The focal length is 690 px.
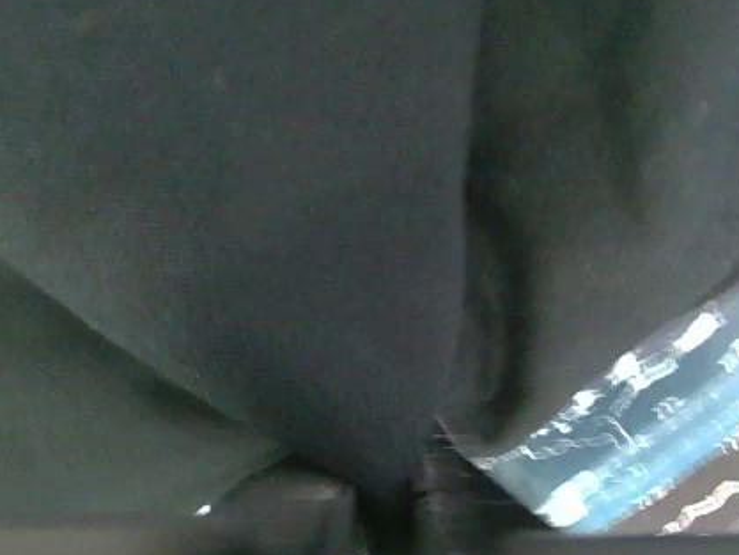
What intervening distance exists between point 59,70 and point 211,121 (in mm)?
35

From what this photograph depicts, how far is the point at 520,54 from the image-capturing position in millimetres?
216

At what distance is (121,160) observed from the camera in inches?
6.28

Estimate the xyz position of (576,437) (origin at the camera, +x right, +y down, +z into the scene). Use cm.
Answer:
(8.2, 6.3, 26.6)

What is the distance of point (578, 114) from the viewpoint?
0.710ft

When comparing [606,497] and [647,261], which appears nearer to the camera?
[647,261]

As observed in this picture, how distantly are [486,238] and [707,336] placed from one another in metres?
0.12

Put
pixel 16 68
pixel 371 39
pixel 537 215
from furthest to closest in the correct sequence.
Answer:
pixel 537 215 > pixel 371 39 > pixel 16 68

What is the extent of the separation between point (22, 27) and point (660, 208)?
181mm

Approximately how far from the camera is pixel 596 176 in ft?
0.70

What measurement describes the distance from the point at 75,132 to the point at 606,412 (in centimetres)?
20.9

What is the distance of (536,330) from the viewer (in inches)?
8.32

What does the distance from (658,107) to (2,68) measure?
0.18 m

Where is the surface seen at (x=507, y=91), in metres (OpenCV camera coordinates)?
(0.043, -0.057, 0.216)

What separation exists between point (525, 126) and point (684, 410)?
139 mm

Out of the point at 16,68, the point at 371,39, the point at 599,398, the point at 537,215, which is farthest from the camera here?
the point at 599,398

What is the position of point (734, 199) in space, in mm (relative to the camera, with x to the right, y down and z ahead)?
(122, -26, 228)

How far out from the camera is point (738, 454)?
0.28 metres

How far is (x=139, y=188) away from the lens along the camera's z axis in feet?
0.52

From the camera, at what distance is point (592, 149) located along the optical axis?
21.5 centimetres

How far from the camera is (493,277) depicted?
0.21 m

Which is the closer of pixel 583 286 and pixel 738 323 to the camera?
pixel 583 286
